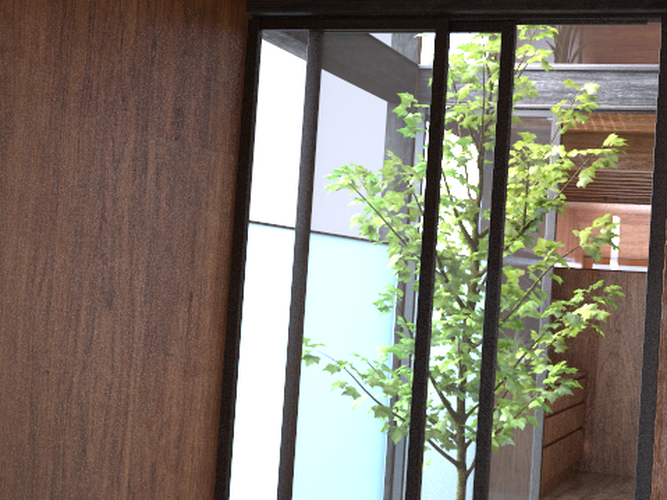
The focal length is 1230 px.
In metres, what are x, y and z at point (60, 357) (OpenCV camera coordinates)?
(-0.77, 0.30, 3.55)

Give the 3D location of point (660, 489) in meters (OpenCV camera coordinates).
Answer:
(1.05, 0.77, 3.93)

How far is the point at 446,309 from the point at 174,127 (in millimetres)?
1121

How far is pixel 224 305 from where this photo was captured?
4.51 m

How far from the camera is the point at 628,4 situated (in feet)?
13.2

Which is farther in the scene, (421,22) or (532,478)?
(532,478)

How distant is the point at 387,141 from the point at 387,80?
8.6 inches

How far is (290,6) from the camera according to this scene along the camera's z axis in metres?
4.48

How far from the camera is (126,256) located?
3855 mm

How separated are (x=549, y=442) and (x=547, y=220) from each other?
236cm

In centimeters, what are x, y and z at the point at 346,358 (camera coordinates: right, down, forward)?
(5, 38, 437)

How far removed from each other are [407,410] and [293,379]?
44 cm

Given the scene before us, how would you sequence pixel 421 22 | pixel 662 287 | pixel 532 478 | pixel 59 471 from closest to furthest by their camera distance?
pixel 59 471
pixel 662 287
pixel 421 22
pixel 532 478

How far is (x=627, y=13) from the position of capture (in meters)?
4.09

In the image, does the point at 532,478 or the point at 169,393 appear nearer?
the point at 169,393

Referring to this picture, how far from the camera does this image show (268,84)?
4.54 metres

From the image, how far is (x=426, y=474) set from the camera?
14.1ft

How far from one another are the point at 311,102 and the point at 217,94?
34 centimetres

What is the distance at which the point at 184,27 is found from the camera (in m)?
4.12

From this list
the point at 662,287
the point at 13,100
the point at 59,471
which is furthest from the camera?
the point at 662,287

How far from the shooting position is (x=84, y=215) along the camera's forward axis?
3.62 m

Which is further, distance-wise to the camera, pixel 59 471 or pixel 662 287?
pixel 662 287

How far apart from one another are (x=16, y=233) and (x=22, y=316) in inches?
9.1
